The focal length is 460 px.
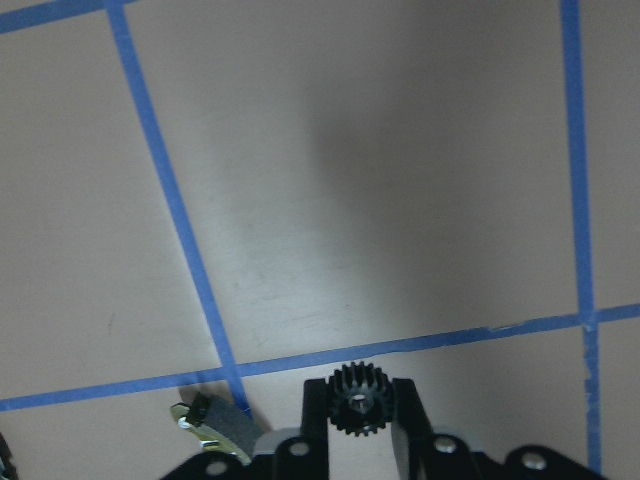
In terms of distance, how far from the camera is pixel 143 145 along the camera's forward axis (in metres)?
0.276

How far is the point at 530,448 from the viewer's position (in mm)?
109

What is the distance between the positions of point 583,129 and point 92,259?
1.017 feet

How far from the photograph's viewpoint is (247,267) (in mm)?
299

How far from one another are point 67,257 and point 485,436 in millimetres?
313

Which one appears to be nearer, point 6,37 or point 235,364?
point 6,37

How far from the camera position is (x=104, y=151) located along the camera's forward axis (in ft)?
0.910

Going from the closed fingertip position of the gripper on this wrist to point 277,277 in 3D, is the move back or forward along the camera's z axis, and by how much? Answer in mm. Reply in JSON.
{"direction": "forward", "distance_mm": 140}

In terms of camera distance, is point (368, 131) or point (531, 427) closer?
point (368, 131)

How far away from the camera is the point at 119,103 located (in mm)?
269

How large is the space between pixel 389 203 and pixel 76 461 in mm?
306

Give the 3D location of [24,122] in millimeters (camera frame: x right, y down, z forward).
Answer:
(-176, -71, 273)

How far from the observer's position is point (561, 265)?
293 mm

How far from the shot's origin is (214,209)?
28.7 centimetres

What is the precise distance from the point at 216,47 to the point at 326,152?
0.084 meters

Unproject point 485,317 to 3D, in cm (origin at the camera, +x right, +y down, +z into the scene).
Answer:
(10.7, 5.0, 30.5)

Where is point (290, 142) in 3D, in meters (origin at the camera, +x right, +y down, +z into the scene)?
(-0.019, -0.059, 0.273)

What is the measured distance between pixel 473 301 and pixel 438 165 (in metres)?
0.093

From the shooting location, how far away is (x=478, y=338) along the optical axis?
30.9cm

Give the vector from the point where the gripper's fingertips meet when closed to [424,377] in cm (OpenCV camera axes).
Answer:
(5.8, 3.6, 16.0)

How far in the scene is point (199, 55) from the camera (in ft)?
0.851

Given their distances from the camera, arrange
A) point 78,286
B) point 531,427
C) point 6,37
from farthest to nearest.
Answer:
point 531,427
point 78,286
point 6,37

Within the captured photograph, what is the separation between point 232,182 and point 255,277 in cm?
6.3

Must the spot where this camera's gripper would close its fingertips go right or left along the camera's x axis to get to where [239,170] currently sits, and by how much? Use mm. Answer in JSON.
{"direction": "left", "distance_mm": 62}

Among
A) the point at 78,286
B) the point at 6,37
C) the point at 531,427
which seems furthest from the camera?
the point at 531,427

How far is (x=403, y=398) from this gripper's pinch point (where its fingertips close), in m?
0.024

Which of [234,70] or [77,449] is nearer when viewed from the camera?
[234,70]
